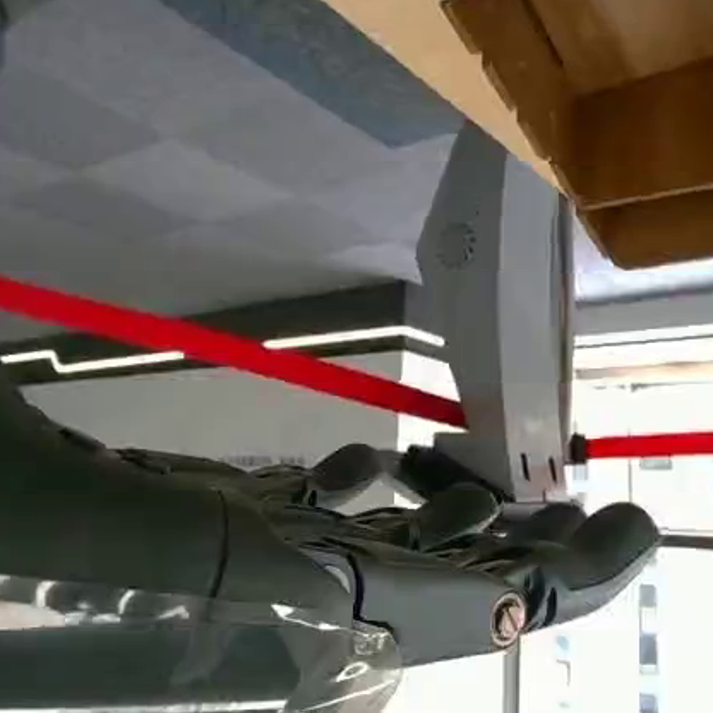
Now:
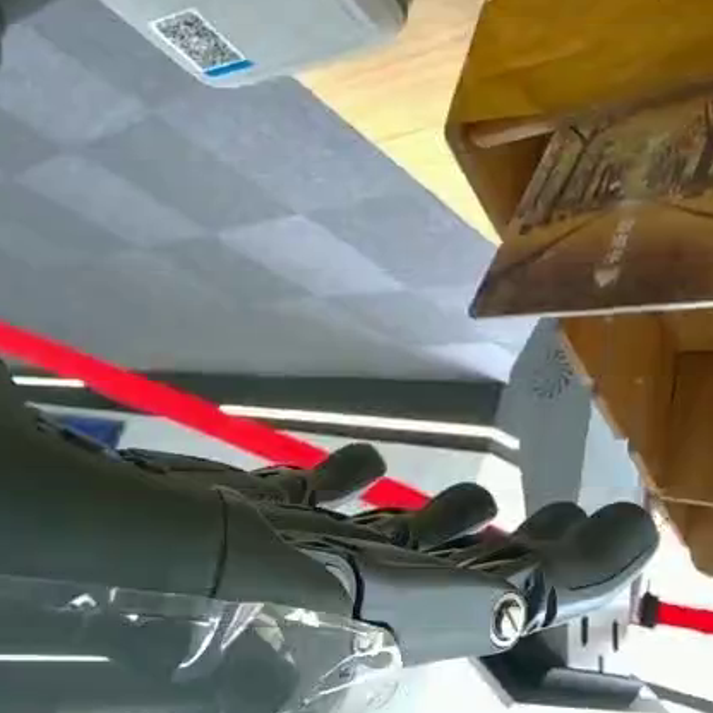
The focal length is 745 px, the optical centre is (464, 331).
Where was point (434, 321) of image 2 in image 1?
[330, 227]
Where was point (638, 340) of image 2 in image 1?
[546, 85]
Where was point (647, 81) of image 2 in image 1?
out of view
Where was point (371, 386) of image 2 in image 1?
[277, 308]
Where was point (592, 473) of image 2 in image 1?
[510, 329]
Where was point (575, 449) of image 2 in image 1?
[491, 310]
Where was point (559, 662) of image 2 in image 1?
[509, 498]
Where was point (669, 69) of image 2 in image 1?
out of view
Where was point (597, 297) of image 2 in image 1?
out of view
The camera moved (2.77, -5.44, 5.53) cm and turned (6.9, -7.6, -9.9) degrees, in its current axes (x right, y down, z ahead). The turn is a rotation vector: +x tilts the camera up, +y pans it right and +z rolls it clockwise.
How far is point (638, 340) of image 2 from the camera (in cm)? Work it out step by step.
Same point in image 1: (546, 85)
Lens distortion: small
Without the rotation = (546, 85) rotated by (-6.9, 7.6, 9.9) degrees = (677, 202)
Shift in y = 202 - 340 = -138 px
Pixels from centre = 202 - 331 = -129 px
Depth = (focal length * move down - pixels from centre * move ahead) / shift = (745 * (-5.44) - (-129) * 5.53) / (-138) = (-4052.8 - (-713.37)) / (-138) = -3339.43 / (-138) = 24.2 cm
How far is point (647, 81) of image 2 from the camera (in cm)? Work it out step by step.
Same point in image 1: out of view, so can't triangulate
Depth: about 14.1 cm
